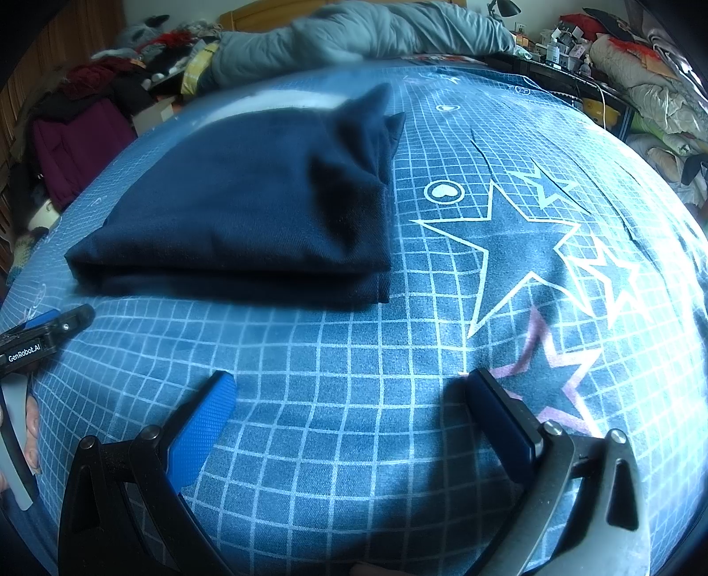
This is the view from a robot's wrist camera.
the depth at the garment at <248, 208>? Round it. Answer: 0.14 meters
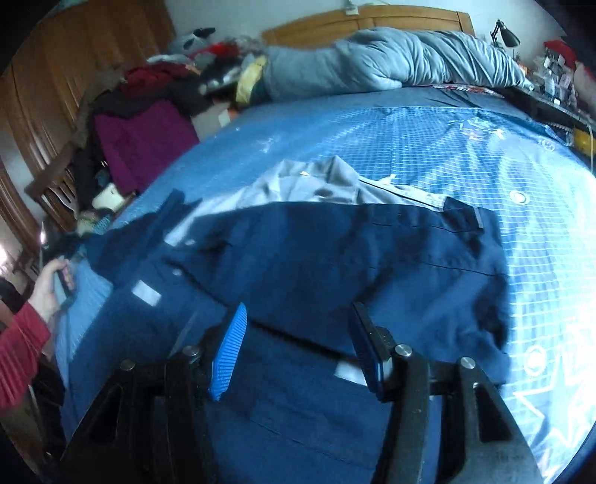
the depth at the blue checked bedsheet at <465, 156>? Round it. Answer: 0.34 meters
